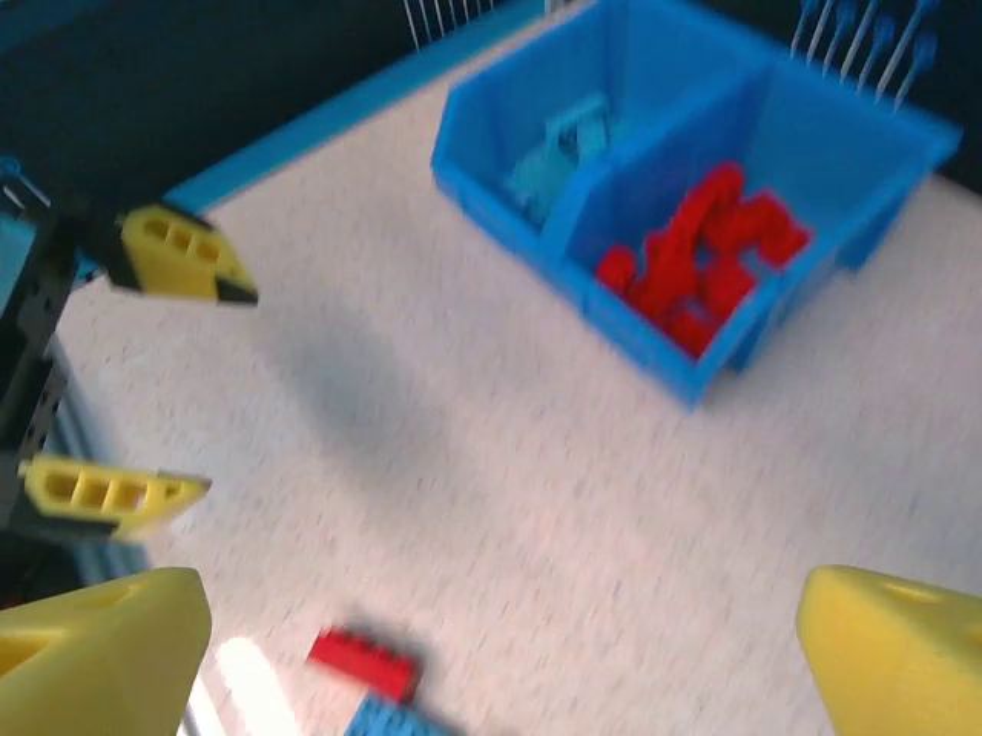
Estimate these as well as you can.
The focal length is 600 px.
> Give the depth of the lego @ (x=342, y=650) relative to the camera. In centimeters, please. No need to be exact. Say it as you would aloud.
Thirty-six centimetres.
> Along whichever side is longest, how long is the lego @ (x=342, y=650)? In centimeters, please. No need to be exact. Say it as you would aloud.
Seven centimetres.
